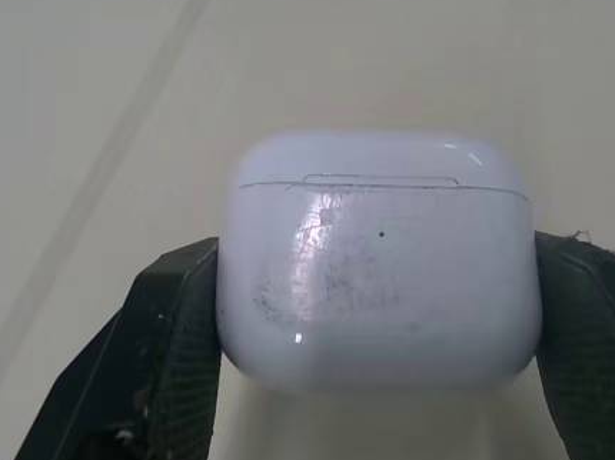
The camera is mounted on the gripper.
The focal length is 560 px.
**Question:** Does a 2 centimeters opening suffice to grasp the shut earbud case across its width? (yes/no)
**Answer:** No.

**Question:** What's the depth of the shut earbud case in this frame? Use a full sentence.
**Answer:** The camera depth at the shut earbud case is 7.7 centimeters.

